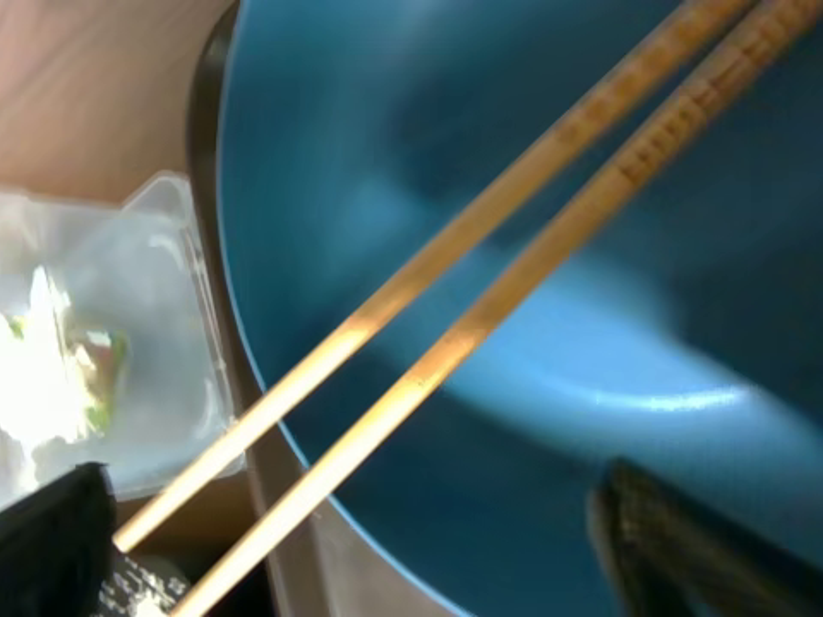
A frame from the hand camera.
to get centred horizontally in the frame, the large dark-blue round plate at [695, 357] needs to go left.
Sliding the large dark-blue round plate at [695, 357] over to the wooden chopstick at [690, 24] would move it in the image in this vertical direction: up.
Looking at the wooden chopstick at [690, 24], you'd find the gripper off to the left in this shot.
